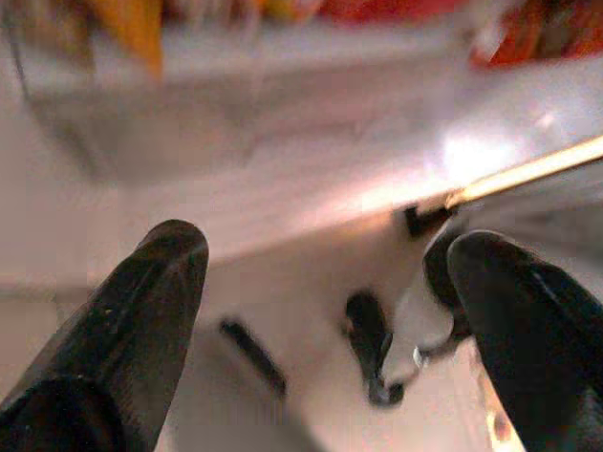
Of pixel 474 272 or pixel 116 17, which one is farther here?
pixel 116 17

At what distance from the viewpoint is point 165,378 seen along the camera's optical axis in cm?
7.5

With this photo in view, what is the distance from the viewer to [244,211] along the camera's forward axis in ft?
1.720

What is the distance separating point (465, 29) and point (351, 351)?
0.534m

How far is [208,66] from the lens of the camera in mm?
252

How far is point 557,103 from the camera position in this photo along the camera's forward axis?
503 millimetres

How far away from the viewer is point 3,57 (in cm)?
18.4

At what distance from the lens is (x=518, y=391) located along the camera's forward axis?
0.247ft

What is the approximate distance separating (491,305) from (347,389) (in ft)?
2.099

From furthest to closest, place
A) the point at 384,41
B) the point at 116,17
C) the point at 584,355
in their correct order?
1. the point at 384,41
2. the point at 116,17
3. the point at 584,355

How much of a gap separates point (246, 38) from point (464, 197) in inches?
21.93

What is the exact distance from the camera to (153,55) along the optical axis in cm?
23.1

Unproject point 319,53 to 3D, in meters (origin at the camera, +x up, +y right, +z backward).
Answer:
(0.129, 0.014, -0.287)

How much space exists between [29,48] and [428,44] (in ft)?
0.921

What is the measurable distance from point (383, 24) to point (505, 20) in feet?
0.349

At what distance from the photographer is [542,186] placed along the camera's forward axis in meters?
0.567

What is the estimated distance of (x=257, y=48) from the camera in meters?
0.262

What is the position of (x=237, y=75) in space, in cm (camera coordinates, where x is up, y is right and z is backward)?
(10.4, -4.4, -26.4)

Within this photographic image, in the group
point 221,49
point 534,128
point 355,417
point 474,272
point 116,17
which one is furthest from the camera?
point 355,417

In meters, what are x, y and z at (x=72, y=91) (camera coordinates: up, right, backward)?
(0.080, -0.135, -0.226)

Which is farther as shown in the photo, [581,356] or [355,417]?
[355,417]

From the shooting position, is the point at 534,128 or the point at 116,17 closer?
the point at 116,17

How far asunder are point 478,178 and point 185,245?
652mm
